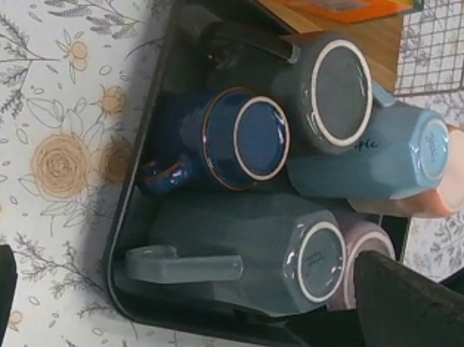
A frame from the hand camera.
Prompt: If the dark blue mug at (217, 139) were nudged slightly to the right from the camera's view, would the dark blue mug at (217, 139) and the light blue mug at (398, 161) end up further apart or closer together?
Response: Closer together

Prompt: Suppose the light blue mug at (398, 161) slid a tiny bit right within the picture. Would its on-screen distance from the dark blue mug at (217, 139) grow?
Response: Yes

